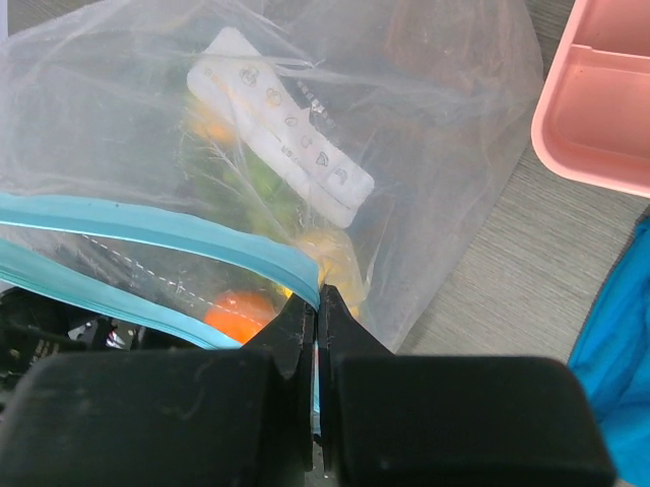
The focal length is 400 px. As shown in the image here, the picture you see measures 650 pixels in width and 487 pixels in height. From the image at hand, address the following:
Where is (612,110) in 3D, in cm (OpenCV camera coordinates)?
(19.0, -8.8, 26.1)

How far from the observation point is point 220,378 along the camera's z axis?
0.111ft

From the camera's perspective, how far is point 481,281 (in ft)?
1.098

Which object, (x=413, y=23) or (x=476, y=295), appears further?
(x=476, y=295)

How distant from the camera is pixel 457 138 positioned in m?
0.312

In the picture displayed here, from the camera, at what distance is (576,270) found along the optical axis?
0.983ft

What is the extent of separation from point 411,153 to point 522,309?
15.8 centimetres

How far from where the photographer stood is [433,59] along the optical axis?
11.89 inches

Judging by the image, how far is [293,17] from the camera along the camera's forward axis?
33.5 cm

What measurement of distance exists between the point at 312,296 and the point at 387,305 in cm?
25.3

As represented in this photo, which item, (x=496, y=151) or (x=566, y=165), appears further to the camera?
(x=496, y=151)

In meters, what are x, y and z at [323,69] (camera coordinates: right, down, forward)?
(-0.003, -0.146, 0.333)

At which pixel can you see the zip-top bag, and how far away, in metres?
[427, 133], 0.320 metres

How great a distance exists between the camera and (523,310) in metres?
0.326

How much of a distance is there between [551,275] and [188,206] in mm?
306

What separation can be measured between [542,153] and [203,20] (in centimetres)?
30.7

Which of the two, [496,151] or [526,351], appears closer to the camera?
[496,151]

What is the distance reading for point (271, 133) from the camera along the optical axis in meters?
0.343
